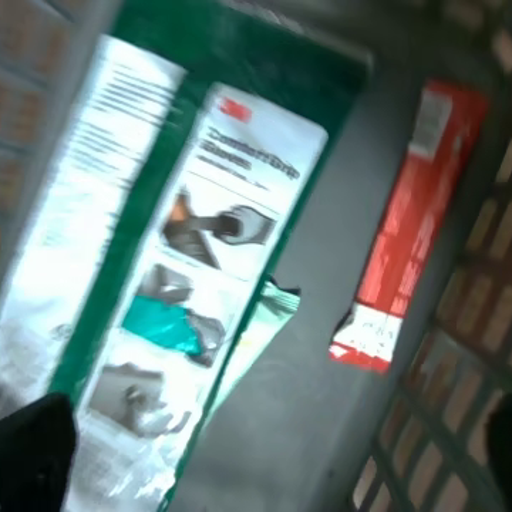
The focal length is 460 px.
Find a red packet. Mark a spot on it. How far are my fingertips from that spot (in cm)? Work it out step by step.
Where the fingertips would meet: at (273, 420), depth ≈ 9.5 cm
Red packet: at (452, 107), depth ≈ 23.5 cm
Forward = object depth − fingertip depth = 23.5 − 9.5 = 14.0 cm
Right of the fingertips ≈ 9.0 cm
Down from the fingertips ≈ -11.0 cm
Distance = √(forward² + right² + down²) = √(14.0² + 9.0² + (-11.0)²) = 19.9 cm
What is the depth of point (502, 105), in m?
0.233
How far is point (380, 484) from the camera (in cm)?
22.6
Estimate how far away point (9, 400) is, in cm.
25.1
